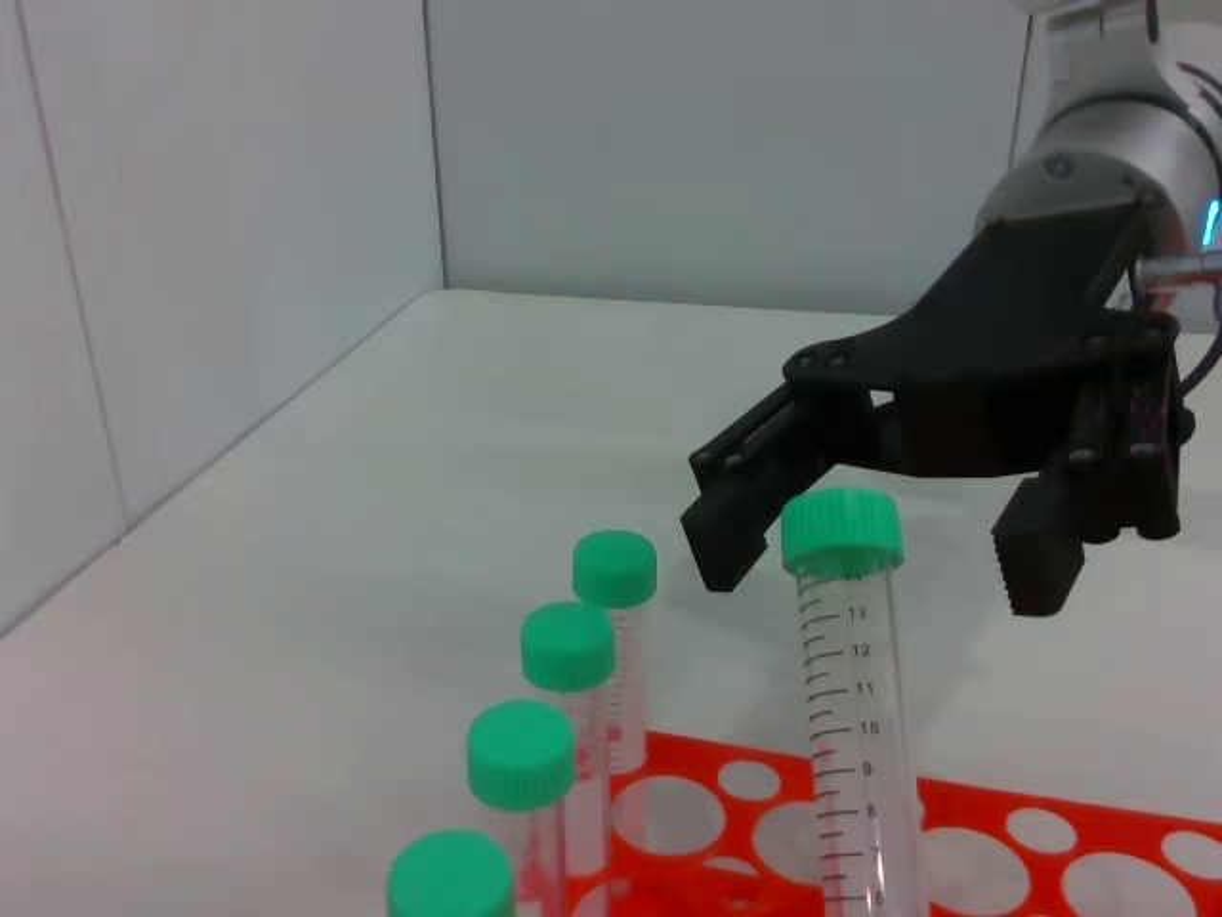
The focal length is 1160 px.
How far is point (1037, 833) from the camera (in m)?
0.289
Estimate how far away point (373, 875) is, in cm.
34.1
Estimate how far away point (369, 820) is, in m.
0.361
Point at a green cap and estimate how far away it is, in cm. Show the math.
Position in the image: (520, 744)
Opposite edges: (521, 702), (521, 810)
Span in pixels = 810 - 702 = 108 px
Actual span ≈ 2.2 cm
Depth = focal length × actual span / span in pixels = 1160 × 2.2 / 108 = 23.6 cm
